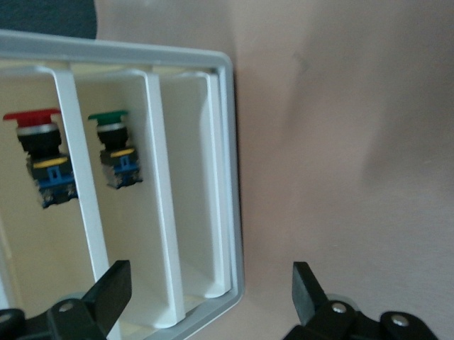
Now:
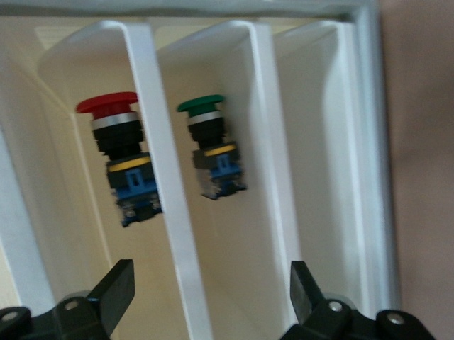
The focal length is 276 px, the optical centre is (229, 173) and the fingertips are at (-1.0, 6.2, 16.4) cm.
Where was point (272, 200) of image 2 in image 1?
[157, 191]
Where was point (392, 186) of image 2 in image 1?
[239, 183]
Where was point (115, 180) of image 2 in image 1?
[38, 173]
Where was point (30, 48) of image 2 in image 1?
out of view
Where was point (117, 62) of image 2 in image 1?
[40, 83]
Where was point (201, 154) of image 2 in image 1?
[107, 154]
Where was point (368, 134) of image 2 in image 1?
[224, 150]
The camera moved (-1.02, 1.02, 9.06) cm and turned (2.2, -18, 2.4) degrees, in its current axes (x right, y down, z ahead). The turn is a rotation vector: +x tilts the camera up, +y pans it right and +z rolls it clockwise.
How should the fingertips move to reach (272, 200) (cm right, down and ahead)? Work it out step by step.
In image 1: (157, 191)
Lens distortion: small
Corrected for the turn = (157, 191) rotated by (-2.2, 18, -2.4) degrees = (246, 202)
Disparity in x = 246 - 272 = -26 px
Pixels from centre = 246 - 229 = 17 px
Depth = (focal length * move right - pixels from centre * move ahead) / disparity = (276 * (-1.02) - 17 * 9.06) / (-26) = (-281.52 - 154.02) / (-26) = -435.54 / (-26) = 16.8 cm
Right of the camera = (x - centre x) * depth / focal length = (272 - 229) * 16.8 / 276 = 2.6 cm
Down from the camera = (y - centre y) * depth / focal length = (200 - 173) * 16.8 / 276 = 1.6 cm
From the fingertips = (right, down, depth) - fingertips = (2.6, 1.6, 16.8) - (-1.0, 6.2, 16.4) = (3.6, -4.6, 0.4) cm
Between the fingers? no
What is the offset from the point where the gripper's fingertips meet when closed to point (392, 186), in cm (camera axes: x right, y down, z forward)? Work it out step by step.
In image 1: (239, 183)
Lens distortion: small
Corrected for the turn = (239, 183) rotated by (-2.2, 18, -2.4) degrees = (331, 192)
Disparity in x = 331 - 392 = -61 px
Pixels from centre = 331 - 229 = 102 px
Depth = (focal length * move right - pixels from centre * move ahead) / disparity = (276 * (-1.02) - 102 * 9.06) / (-61) = (-281.52 - 924.12) / (-61) = -1205.64 / (-61) = 19.8 cm
Right of the camera = (x - centre x) * depth / focal length = (392 - 229) * 19.8 / 276 = 11.7 cm
Down from the camera = (y - centre y) * depth / focal length = (186 - 173) * 19.8 / 276 = 0.9 cm
From the fingertips = (right, down, depth) - fingertips = (11.7, 0.9, 19.8) - (-1.0, 6.2, 16.4) = (12.7, -5.3, 3.4) cm
Between the fingers? no
